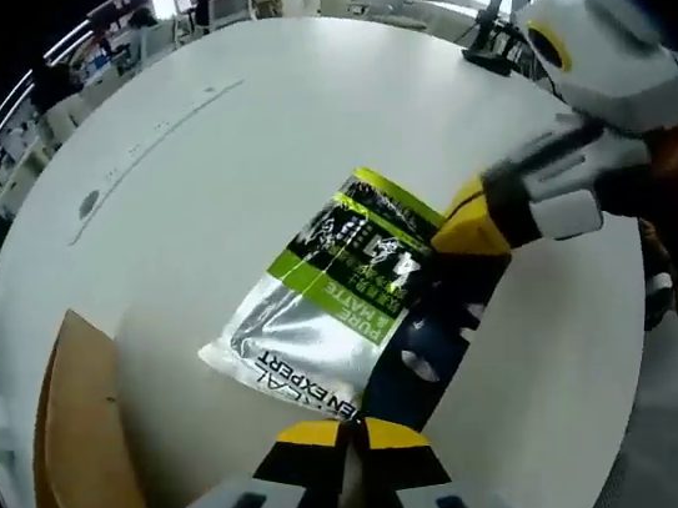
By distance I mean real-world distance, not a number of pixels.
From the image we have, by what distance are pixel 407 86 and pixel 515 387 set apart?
31.4 cm

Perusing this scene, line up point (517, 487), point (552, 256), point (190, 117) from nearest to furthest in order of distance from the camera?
1. point (517, 487)
2. point (552, 256)
3. point (190, 117)

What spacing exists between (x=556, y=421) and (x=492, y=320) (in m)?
0.090

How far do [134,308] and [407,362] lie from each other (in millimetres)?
185

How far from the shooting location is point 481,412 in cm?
11.0

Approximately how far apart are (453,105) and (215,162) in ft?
0.822

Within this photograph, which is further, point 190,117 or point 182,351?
point 190,117

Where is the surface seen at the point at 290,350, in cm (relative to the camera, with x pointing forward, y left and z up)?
(12.7, 2.6, -4.9)

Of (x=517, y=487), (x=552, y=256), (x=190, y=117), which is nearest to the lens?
(x=517, y=487)

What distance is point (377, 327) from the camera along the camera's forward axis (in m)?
0.132

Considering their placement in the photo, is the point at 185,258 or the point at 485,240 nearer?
the point at 485,240

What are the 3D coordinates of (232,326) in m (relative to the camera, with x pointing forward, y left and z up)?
(0.135, 0.060, -0.039)

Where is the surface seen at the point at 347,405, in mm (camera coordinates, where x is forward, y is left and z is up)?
(114, -4, -74)

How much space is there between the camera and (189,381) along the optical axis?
0.122m

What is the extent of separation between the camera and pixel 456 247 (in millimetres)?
133

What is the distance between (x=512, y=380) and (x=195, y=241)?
8.81 inches

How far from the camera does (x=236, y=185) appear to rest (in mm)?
185

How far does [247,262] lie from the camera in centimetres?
15.5

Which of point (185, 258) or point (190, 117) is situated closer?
point (185, 258)

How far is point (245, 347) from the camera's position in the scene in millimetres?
129

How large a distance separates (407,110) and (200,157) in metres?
0.200

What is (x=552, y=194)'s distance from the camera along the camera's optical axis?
7.8 centimetres

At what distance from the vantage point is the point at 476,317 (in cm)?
13.4
